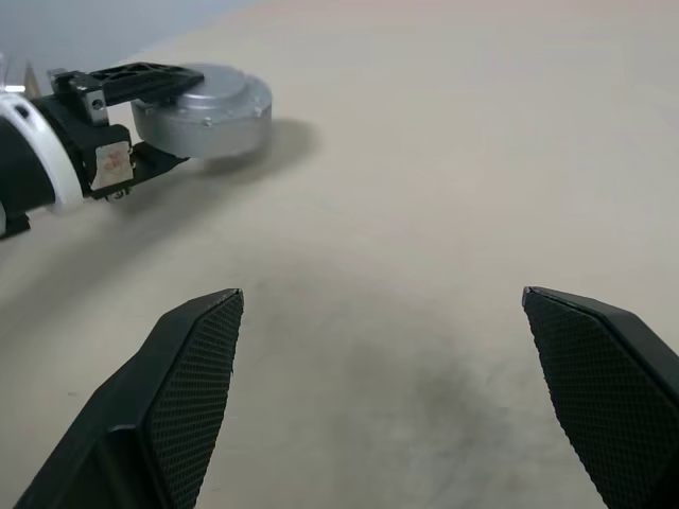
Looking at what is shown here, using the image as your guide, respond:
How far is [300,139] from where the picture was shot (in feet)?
1.062

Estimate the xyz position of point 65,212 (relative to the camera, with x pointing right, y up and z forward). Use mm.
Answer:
(-141, 22, 218)

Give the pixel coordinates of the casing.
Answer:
(201, 105)

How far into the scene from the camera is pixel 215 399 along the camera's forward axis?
8.2cm

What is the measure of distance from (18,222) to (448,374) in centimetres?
22.2

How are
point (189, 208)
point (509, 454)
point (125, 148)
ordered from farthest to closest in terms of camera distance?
point (189, 208)
point (125, 148)
point (509, 454)

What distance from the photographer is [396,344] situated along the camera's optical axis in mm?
178

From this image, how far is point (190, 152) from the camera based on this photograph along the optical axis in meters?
0.251

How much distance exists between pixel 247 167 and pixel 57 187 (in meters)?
0.129

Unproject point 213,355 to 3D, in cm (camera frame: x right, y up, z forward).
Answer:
(-2.4, -2.0, 8.2)

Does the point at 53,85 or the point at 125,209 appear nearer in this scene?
the point at 53,85

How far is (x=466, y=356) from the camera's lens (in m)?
0.170

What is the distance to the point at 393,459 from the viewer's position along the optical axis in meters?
0.150

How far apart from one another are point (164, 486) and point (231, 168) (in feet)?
0.896

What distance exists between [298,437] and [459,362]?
6.9 centimetres

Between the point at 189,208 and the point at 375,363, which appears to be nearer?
the point at 375,363

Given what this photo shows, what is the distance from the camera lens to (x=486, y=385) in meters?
0.161

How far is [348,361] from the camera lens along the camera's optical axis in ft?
0.579
